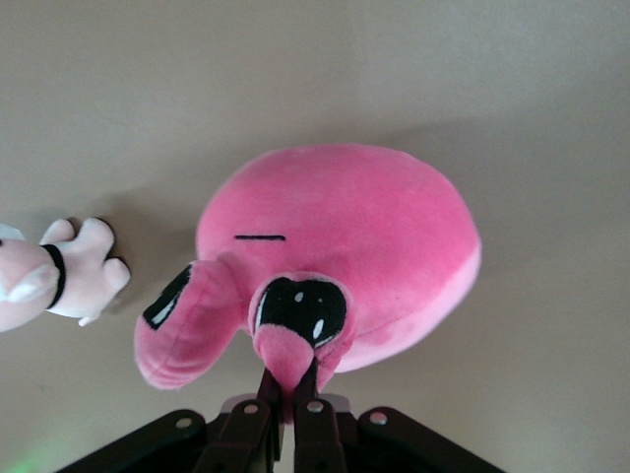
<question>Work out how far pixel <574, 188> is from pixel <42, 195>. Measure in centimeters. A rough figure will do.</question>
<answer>60</answer>
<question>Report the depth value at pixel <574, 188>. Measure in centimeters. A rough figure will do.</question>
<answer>34</answer>
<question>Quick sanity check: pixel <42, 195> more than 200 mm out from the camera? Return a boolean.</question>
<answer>True</answer>
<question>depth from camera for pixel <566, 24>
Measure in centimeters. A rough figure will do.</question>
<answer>30</answer>
